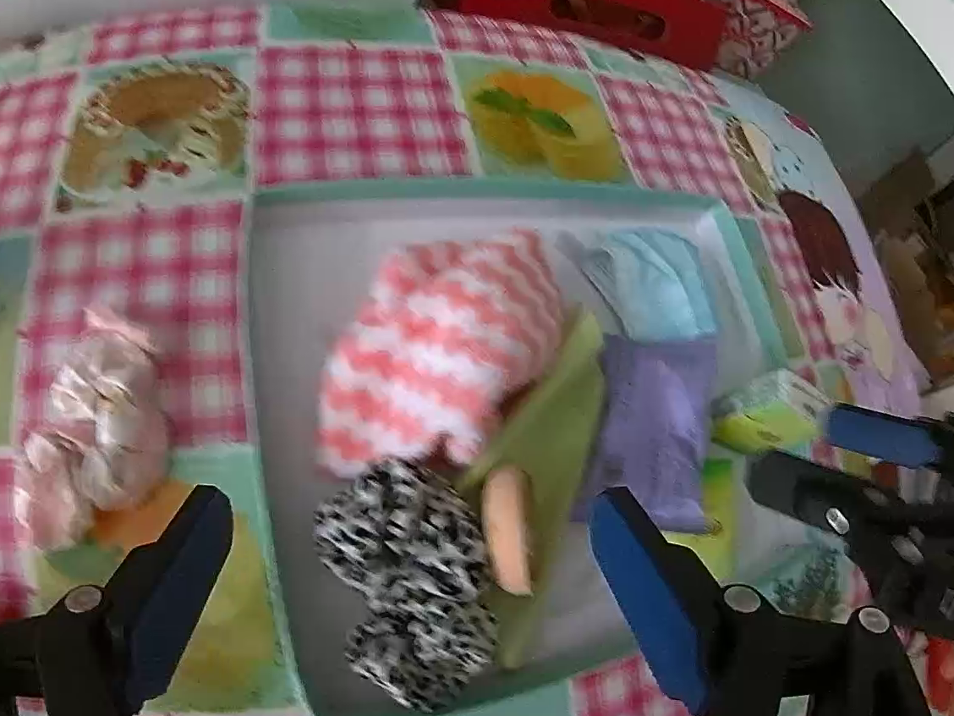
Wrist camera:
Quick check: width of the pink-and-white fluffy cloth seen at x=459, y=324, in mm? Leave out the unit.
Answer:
93
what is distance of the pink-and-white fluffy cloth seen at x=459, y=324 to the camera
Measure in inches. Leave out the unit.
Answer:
7.4
